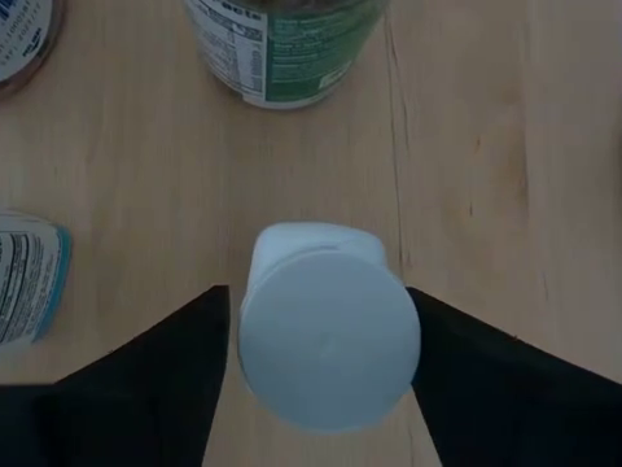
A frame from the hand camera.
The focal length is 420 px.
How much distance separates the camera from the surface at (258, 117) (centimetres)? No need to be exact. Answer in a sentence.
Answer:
The camera is separated from the surface at (258, 117) by 17 centimetres.
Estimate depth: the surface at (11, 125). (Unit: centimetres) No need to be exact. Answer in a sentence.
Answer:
The camera is separated from the surface at (11, 125) by 16 centimetres.
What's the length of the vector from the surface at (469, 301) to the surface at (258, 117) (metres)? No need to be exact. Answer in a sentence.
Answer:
The segment joining the surface at (469, 301) and the surface at (258, 117) has a length of 0.14 metres.
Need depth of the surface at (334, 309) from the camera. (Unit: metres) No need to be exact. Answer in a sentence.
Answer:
The estimated depth of the surface at (334, 309) from the camera is 0.09 metres.
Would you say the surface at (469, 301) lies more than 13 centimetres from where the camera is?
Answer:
Yes
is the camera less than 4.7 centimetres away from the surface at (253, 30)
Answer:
No
